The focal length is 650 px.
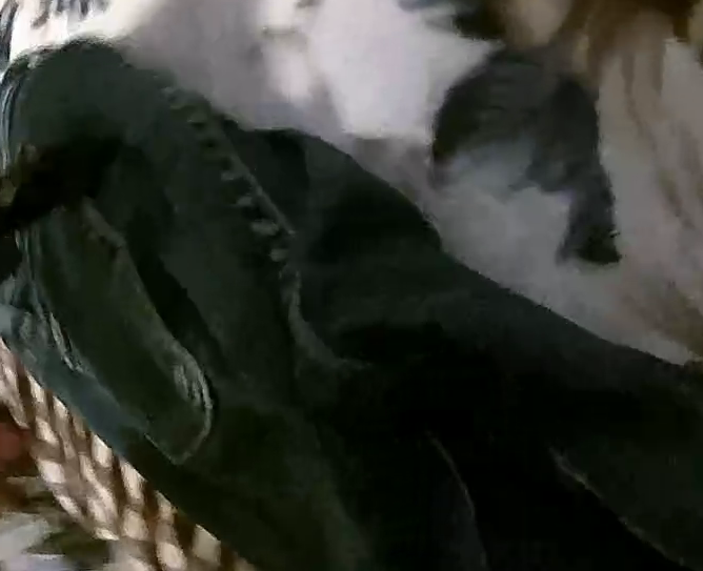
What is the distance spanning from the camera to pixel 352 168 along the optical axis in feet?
0.572

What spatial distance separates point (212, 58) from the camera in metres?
0.215

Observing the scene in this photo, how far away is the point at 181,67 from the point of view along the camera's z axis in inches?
9.00

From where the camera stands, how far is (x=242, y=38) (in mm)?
202
